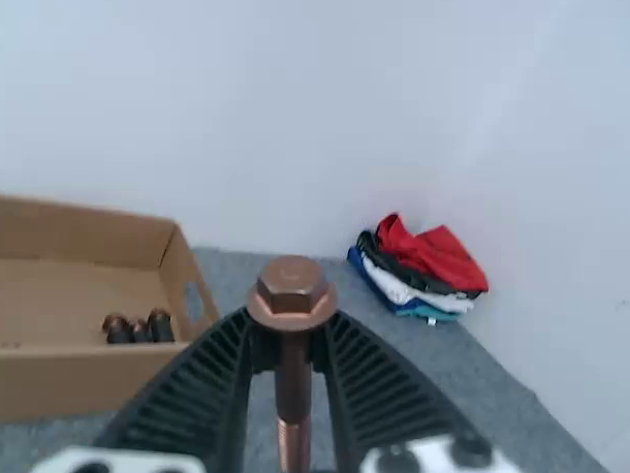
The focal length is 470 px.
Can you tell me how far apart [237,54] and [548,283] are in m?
0.53

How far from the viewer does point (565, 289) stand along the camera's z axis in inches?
25.94

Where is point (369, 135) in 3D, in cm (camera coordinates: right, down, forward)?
(7.7, -14.3, 66.1)

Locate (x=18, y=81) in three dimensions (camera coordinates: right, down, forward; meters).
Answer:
(-0.258, -0.135, 0.406)

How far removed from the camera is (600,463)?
0.61 metres

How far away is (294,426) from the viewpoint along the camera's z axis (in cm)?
14.5

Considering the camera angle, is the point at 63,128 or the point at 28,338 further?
the point at 63,128

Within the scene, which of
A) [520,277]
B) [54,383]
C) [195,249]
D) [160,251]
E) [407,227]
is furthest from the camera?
[407,227]

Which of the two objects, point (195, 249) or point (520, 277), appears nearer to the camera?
point (195, 249)

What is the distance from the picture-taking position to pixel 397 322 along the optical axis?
27.05 inches

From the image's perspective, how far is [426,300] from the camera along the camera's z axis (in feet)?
2.33

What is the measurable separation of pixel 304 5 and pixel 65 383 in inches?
16.66

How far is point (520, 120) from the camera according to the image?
2.389 ft

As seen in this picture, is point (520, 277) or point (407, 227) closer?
point (520, 277)

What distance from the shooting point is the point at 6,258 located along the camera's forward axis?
0.44 m

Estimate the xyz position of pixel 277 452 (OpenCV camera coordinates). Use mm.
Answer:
(-31, 180, 390)

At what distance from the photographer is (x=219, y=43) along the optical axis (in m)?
0.48

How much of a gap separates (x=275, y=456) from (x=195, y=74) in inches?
14.74

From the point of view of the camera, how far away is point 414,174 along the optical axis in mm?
764

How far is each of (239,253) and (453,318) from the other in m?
0.37

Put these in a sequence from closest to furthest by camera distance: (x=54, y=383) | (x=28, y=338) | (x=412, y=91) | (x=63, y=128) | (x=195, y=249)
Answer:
(x=54, y=383), (x=28, y=338), (x=63, y=128), (x=195, y=249), (x=412, y=91)

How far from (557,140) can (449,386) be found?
38.7cm

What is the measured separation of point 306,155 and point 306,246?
0.16 m
